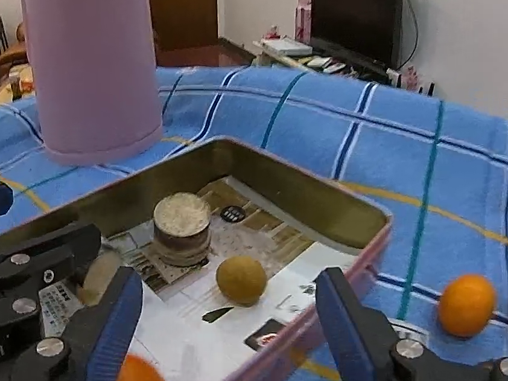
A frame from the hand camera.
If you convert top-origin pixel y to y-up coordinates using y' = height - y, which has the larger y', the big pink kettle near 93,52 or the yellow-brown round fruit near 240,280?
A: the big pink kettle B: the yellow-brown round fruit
A
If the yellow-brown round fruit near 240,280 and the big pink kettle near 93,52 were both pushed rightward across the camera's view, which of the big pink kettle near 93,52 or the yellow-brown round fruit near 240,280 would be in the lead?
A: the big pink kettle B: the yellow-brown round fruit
B
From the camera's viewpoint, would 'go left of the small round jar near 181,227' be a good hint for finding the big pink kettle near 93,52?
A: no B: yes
B
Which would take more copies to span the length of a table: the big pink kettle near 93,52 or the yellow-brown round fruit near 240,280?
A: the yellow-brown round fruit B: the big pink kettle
A
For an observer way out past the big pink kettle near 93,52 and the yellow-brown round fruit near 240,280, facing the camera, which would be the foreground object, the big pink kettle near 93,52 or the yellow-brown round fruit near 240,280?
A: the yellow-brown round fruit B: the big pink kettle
B
